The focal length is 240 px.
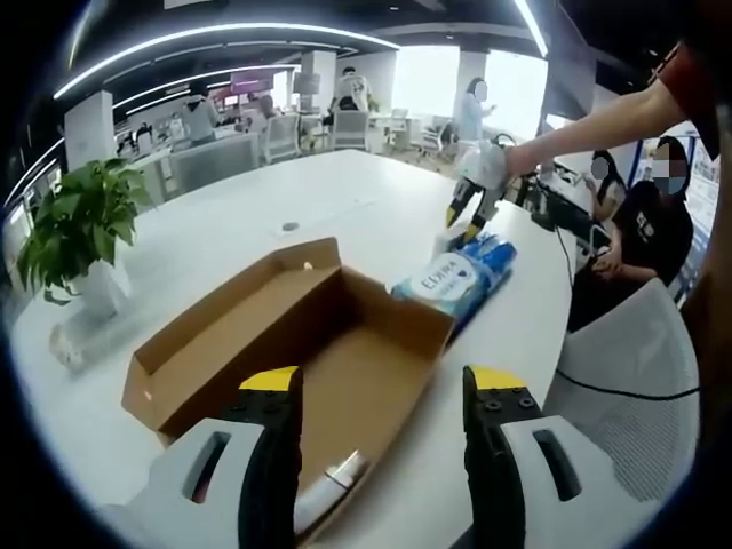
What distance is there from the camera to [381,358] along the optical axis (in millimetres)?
294

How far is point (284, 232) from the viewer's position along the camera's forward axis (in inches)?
20.42

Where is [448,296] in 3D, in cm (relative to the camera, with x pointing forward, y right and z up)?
(30.4, 9.5, -4.0)

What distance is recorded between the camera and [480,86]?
2410mm

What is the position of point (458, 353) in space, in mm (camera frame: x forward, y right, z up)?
(306, 113, -121)

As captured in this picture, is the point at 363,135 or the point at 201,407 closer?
the point at 201,407

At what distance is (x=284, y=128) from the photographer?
7.933 feet

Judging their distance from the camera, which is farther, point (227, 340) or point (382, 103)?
point (382, 103)

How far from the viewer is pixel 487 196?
0.379 meters

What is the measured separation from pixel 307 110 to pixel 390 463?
13.969ft

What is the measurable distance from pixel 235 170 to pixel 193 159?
0.716ft

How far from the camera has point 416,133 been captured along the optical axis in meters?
3.849

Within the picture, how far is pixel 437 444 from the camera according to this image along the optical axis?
208 millimetres

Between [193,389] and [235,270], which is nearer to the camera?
[193,389]

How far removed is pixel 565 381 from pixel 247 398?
1.330 feet

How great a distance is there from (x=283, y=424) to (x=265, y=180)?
91.6 cm

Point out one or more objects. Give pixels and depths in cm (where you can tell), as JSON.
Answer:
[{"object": "seated person", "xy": [652, 228]}, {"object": "white table", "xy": [229, 228], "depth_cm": 52.4}, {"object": "potted plant", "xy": [74, 223]}, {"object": "brown cardboard shoe box", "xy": [292, 337], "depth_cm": 25.3}]

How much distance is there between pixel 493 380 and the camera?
88 mm
